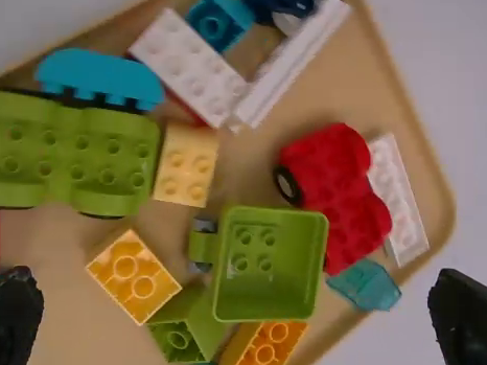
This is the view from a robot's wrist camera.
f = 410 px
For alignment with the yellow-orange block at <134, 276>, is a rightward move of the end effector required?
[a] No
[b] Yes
a
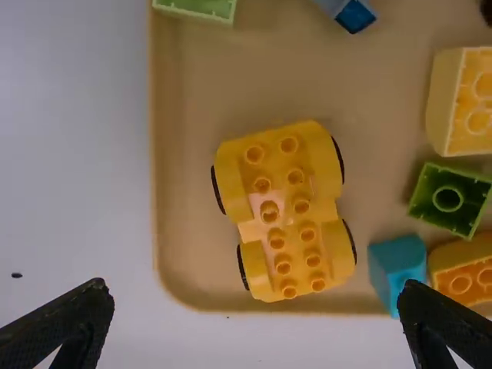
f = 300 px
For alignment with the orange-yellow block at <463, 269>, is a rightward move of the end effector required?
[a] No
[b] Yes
b
